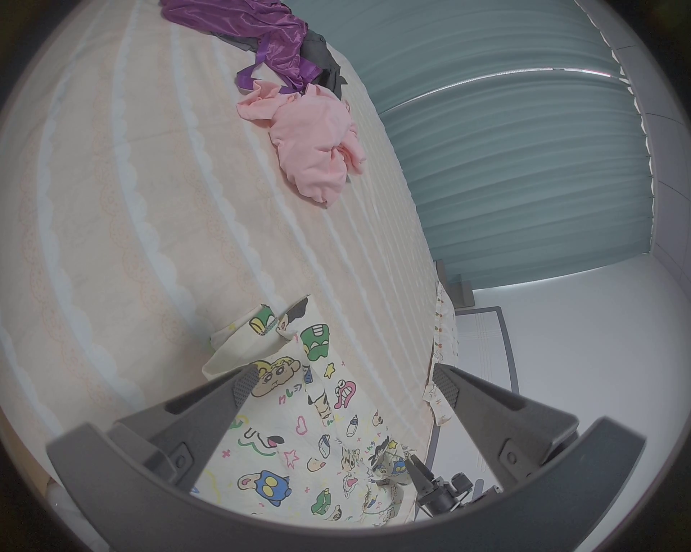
How far from the camera would you say the surface at (473,233) is? In inches, please.

around 50.4 inches

How far from the camera would you say the surface at (183,288) is? In inches, please.

around 4.7 inches

How far from the camera would you say the surface at (276,216) is? In inches, please.

around 8.3 inches

